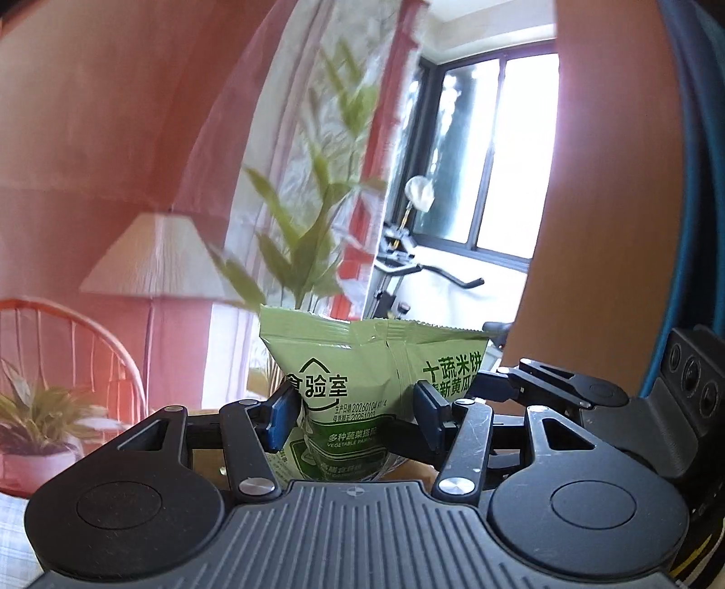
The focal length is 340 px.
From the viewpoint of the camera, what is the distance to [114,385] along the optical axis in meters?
0.408

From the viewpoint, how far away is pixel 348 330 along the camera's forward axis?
13.6 centimetres

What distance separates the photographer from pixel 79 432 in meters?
0.366

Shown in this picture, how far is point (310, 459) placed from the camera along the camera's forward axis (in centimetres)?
13.4

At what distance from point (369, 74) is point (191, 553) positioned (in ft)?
2.571

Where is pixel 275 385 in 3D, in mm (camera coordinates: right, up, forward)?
(-161, -160, 647)

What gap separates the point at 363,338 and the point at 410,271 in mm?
1004

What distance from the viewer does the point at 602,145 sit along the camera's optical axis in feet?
1.508

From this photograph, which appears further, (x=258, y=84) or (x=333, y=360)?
(x=258, y=84)

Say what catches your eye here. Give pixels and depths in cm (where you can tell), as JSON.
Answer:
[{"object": "window", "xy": [499, 150]}, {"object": "exercise bike", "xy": [408, 263]}, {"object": "light green snack bag", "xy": [363, 363], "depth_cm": 13.4}]

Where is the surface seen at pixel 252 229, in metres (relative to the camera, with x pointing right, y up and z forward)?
(-0.170, 0.126, 0.528)

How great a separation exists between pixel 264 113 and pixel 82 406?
546 mm

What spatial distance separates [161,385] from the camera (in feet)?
1.548

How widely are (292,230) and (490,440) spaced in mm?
561

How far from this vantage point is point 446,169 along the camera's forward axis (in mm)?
1860

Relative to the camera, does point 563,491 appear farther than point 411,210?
No

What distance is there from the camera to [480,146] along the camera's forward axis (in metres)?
1.645

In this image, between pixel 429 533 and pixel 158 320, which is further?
pixel 158 320
